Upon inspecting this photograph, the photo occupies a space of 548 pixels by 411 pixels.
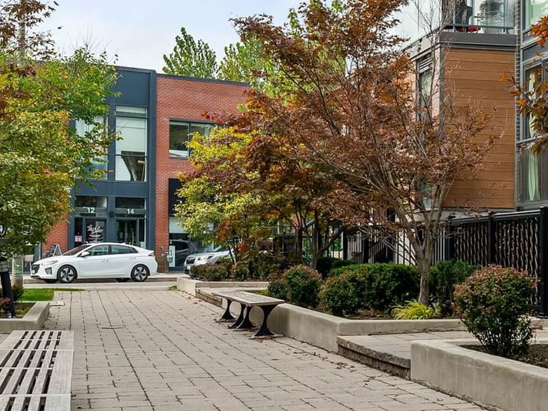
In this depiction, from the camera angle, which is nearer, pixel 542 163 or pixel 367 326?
pixel 367 326

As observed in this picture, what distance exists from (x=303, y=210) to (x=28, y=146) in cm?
603

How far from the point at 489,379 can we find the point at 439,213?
20.4 feet

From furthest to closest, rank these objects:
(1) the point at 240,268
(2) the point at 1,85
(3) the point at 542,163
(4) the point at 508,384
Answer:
(1) the point at 240,268
(3) the point at 542,163
(2) the point at 1,85
(4) the point at 508,384

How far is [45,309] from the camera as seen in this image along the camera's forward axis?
56.1 ft

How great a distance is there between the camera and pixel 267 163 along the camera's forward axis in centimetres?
1525

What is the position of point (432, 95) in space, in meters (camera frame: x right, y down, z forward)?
(2.46, -1.71, 14.94)

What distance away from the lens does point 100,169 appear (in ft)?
148

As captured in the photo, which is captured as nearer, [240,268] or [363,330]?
[363,330]

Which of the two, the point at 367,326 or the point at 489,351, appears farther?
the point at 367,326

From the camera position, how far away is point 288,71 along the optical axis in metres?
14.0

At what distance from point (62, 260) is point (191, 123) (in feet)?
51.4

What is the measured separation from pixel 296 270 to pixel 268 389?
267 inches

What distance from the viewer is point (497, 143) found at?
820 inches

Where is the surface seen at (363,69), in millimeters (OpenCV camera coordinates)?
(1263, -1925, 13644)

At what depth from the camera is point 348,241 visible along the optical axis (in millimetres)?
22248

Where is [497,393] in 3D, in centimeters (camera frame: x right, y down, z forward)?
(174, 146, 750)

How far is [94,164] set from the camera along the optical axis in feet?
156

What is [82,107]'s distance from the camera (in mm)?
39162

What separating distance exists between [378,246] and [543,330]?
26.6 ft

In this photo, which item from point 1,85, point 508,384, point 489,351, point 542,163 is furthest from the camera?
point 542,163

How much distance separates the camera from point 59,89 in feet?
96.6

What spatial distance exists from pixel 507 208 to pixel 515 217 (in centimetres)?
678
